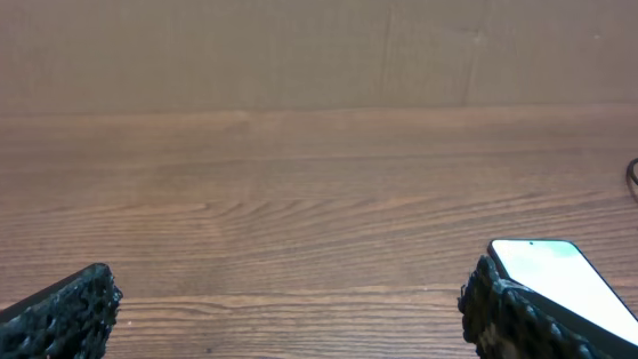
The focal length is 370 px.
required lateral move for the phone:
right
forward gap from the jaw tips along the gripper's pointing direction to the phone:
16.6 cm
